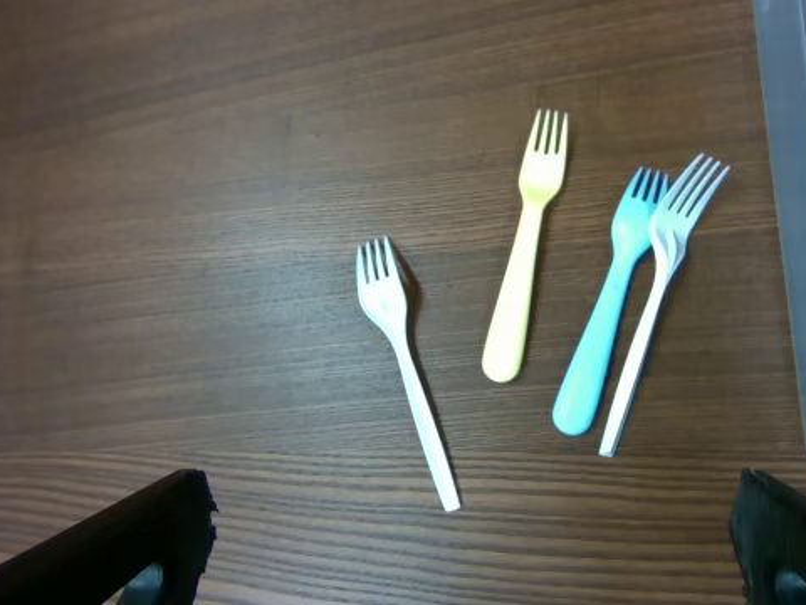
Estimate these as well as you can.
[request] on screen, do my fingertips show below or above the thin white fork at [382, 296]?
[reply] below
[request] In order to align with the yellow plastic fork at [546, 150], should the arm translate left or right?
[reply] right
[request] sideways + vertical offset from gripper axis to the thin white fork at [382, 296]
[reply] left by 0.054 metres, down by 0.066 metres
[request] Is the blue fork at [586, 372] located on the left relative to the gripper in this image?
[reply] no
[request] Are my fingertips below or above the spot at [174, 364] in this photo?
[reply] below
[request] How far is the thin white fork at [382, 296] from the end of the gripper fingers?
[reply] 0.236 metres
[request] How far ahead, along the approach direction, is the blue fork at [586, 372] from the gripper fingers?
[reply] 0.185 metres
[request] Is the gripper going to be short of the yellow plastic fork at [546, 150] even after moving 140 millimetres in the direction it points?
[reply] yes
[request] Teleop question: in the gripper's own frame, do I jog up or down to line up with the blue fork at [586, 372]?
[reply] down
